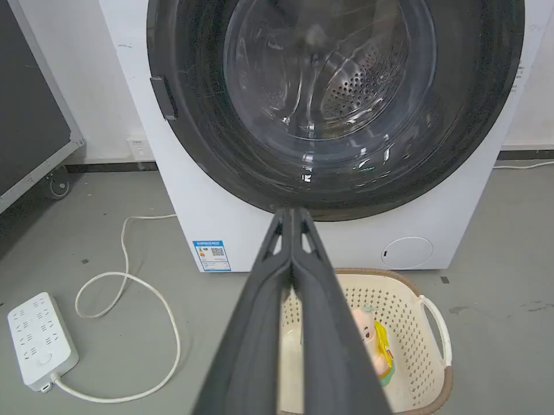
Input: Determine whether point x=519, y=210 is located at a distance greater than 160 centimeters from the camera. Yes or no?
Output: no
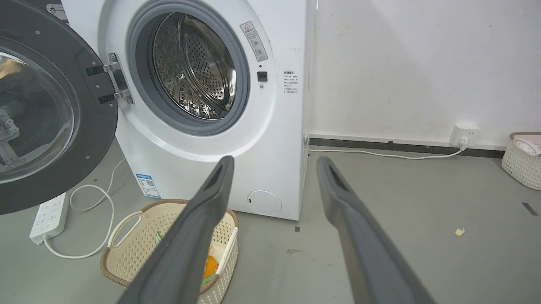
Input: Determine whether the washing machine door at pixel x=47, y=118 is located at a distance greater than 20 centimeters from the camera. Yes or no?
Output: yes
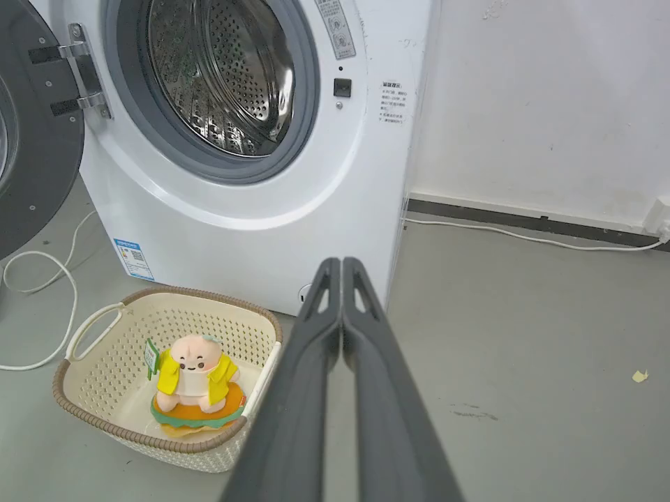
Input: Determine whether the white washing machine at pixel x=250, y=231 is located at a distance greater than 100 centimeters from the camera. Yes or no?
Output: no
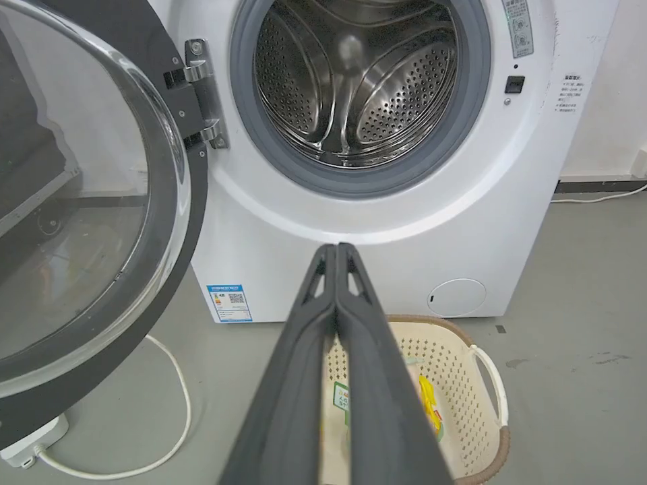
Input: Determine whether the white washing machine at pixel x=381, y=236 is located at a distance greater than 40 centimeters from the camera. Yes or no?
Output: yes
